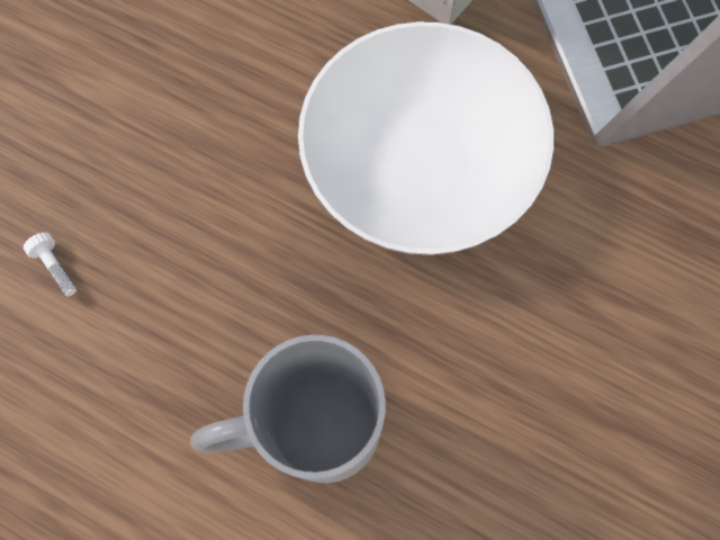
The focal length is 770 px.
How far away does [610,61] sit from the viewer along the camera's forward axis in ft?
1.780

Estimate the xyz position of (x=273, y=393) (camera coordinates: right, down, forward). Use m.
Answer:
(-0.051, 0.072, 0.450)

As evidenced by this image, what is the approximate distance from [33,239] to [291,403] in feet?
0.664

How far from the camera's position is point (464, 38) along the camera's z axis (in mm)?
518

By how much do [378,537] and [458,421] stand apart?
8.6 centimetres

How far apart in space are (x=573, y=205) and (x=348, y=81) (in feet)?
0.573

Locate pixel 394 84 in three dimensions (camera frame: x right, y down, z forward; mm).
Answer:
(24, -130, 540)

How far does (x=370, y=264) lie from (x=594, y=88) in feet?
0.653

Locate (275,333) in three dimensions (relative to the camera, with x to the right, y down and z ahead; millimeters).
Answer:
(-56, 42, 502)

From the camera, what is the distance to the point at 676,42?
0.548 metres

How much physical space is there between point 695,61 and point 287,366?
266 millimetres

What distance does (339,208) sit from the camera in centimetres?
49.8

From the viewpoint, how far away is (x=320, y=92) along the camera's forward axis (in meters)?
0.511

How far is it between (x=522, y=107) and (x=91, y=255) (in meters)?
0.307

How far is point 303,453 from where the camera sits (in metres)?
0.476

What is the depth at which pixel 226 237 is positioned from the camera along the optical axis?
0.521 meters

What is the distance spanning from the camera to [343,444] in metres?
0.478

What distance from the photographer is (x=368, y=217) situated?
1.673 ft
